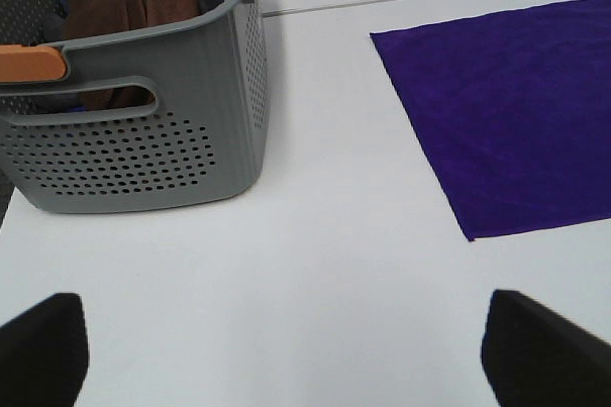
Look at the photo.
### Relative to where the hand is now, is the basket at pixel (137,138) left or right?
I'd say left.

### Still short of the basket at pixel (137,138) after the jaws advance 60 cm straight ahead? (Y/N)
N

